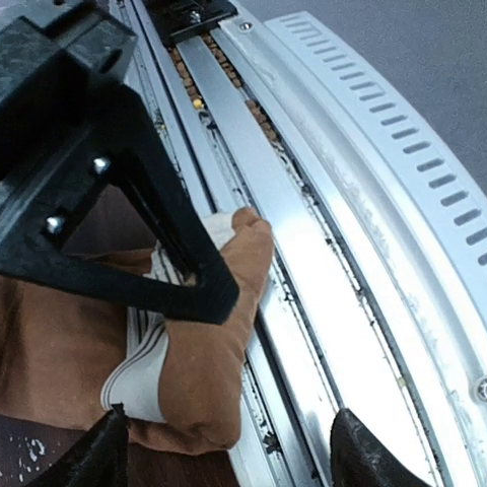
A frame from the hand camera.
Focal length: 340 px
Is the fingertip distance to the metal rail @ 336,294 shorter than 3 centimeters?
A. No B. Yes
A

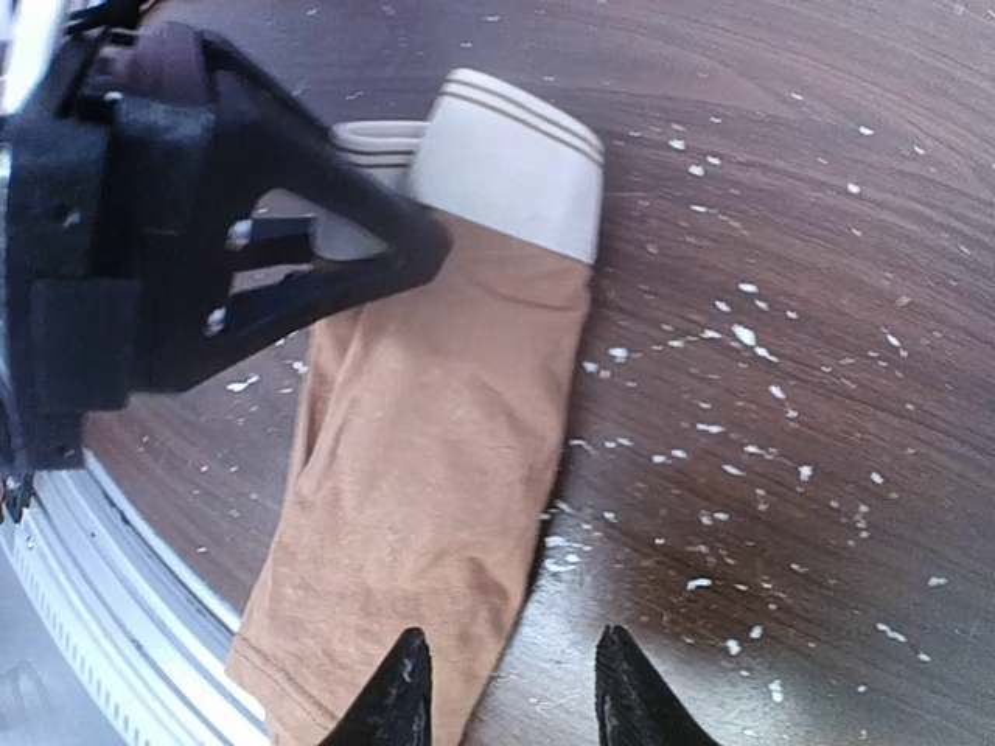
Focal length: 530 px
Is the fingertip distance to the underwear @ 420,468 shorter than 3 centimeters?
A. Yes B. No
B

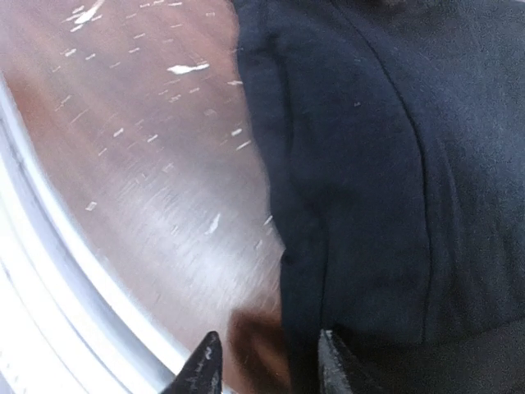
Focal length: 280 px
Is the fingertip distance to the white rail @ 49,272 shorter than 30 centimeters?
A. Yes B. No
A

